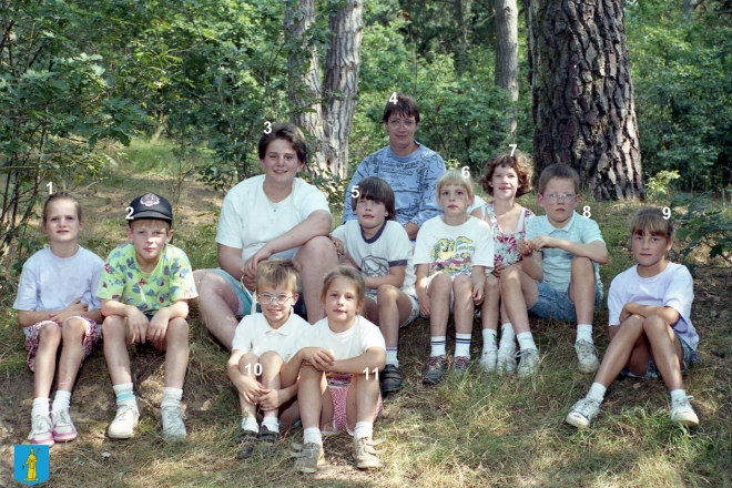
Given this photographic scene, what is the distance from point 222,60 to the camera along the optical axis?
5.96 metres

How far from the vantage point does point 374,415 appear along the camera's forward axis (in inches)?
154

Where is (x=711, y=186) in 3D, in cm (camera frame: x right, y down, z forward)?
(472, -78, 1070)

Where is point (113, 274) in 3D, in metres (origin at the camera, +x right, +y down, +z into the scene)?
(-1.36, 0.16, 4.23)

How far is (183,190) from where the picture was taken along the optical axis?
8609 millimetres

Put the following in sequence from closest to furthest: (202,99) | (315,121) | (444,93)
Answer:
1. (202,99)
2. (315,121)
3. (444,93)

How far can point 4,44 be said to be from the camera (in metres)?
5.46

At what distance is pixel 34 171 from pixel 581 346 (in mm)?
3804

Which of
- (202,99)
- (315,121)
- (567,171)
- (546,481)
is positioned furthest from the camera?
(315,121)

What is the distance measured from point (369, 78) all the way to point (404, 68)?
118 cm

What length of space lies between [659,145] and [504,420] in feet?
25.7

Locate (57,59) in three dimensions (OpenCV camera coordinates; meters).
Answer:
(-1.98, -1.18, 5.02)

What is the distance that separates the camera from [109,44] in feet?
20.2

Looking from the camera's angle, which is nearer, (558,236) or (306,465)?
(306,465)

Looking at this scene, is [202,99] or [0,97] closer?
[0,97]

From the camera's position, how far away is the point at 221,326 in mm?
4426

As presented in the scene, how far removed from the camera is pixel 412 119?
5.16 m

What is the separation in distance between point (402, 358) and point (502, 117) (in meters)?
7.48

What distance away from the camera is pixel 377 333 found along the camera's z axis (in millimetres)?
3982

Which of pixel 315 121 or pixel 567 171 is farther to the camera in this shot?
pixel 315 121

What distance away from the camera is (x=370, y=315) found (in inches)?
181

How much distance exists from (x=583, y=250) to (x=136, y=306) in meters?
2.49

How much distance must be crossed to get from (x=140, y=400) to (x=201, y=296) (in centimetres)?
66
